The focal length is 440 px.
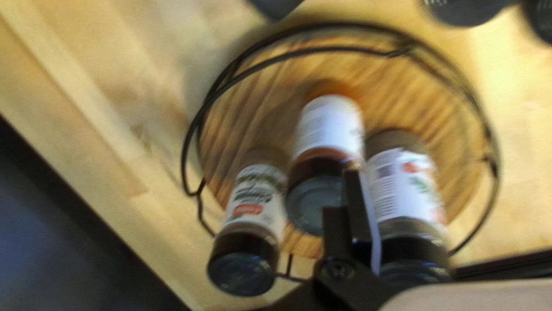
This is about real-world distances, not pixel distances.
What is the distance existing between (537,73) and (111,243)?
0.59m

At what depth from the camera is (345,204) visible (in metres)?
0.13

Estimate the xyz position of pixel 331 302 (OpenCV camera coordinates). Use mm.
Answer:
(13, 33, 100)

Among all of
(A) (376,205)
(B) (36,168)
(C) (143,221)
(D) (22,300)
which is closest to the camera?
(A) (376,205)

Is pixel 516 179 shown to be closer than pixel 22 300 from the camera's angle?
Yes

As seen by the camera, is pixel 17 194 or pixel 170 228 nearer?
pixel 170 228

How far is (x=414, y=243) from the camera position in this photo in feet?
0.77

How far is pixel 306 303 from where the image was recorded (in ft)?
0.34

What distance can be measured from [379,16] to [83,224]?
0.51 m

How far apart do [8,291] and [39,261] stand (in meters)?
0.05

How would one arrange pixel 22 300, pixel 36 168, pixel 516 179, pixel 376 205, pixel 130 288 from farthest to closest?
pixel 130 288
pixel 36 168
pixel 22 300
pixel 516 179
pixel 376 205

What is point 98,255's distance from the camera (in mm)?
639

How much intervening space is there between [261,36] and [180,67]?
70 mm

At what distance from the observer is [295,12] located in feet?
1.00

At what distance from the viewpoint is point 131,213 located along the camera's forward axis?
46.1 centimetres

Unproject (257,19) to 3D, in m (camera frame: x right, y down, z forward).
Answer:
(-0.012, -0.096, 0.313)

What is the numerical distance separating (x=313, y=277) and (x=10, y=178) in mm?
566

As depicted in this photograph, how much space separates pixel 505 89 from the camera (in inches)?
12.50

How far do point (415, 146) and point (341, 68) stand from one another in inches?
3.00

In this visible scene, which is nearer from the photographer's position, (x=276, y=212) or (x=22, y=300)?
(x=276, y=212)

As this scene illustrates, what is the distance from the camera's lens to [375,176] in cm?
28.7

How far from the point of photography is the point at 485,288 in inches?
3.07

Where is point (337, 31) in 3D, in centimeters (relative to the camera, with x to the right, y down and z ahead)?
(4.1, -8.1, 28.7)
